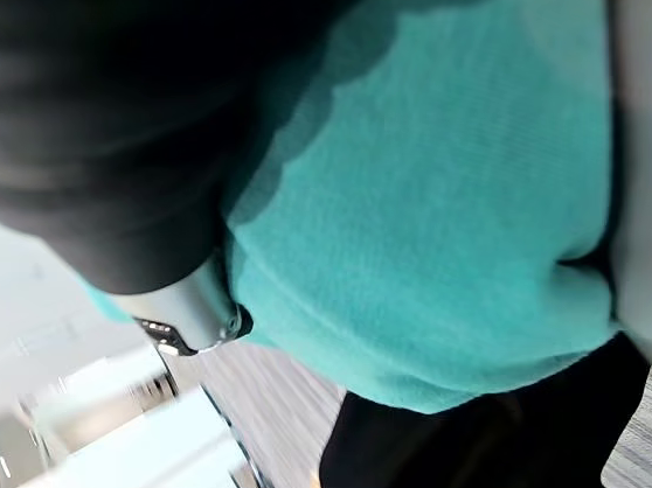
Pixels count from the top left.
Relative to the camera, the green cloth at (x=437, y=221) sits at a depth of 7.8 cm.
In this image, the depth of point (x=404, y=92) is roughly 7.1 cm.
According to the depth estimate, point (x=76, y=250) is 7.1 cm from the camera.
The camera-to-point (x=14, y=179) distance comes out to 5.7 cm.
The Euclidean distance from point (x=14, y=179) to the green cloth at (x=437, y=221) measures 8.0 cm.
